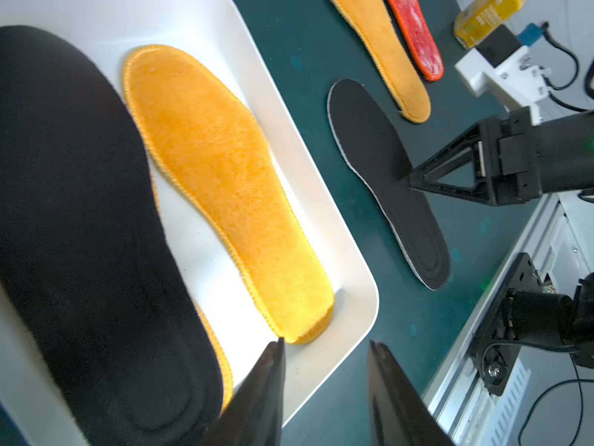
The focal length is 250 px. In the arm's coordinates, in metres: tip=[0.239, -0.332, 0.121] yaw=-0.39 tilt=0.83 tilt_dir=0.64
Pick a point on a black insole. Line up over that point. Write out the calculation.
Black insole: pixel (72, 231)
Spot straight below the gripper: (259, 318)
Offset right in the picture ≈ -0.104 m
Offset up in the picture ≈ 0.050 m
Picture right, in the arm's axes = (cos(yaw), sin(yaw)) = (cos(-0.39), sin(-0.39)) = (0.925, -0.380)
Picture up, in the arm's axes = (-sin(yaw), cos(yaw)) = (0.380, 0.925)
Move = offset right × picture right + offset up × picture up = -0.104 × (0.925, -0.380) + 0.050 × (0.380, 0.925) = (-0.077, 0.086) m
New position = tip + move = (0.239, -0.332) + (-0.077, 0.086) = (0.162, -0.246) m
Distance to move = √((-0.077)² + 0.086²) = 0.115 m
Lined up already (within 0.02 m)? 0.115 ≥ 0.02, so no
